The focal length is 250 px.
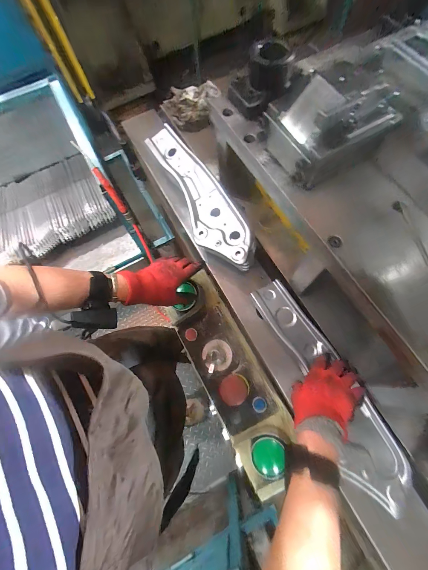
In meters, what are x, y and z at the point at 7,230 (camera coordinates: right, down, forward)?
(-0.957, -0.251, 1.145)

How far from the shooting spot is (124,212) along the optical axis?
794 mm

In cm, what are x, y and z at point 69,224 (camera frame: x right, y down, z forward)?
(-62.8, -26.2, 107.4)

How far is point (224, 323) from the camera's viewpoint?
58.0 cm

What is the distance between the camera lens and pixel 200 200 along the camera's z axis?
0.58 metres

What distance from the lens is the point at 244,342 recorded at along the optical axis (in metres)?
0.56

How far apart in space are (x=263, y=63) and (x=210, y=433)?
1.33 m

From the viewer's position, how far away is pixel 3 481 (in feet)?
0.49

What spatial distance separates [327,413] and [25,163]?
1.55 m

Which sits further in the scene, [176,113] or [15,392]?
[176,113]

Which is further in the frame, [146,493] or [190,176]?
[190,176]

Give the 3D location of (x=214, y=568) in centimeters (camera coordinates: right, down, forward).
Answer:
(0.1, 79.0, 68.8)

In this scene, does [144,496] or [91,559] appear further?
[144,496]

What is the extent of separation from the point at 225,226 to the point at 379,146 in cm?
29.8

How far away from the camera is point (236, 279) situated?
0.60 metres

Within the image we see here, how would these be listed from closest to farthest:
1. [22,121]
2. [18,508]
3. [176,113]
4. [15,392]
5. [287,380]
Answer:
[18,508] → [15,392] → [287,380] → [176,113] → [22,121]

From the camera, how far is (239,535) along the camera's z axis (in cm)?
75.7

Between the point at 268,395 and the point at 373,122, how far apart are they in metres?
0.50

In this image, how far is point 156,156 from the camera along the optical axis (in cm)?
66.5

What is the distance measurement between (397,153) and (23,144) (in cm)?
143.3

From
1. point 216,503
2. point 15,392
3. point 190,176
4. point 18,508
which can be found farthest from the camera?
point 216,503

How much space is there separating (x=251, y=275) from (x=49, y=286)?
401 mm

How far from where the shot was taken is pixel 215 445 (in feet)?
3.84
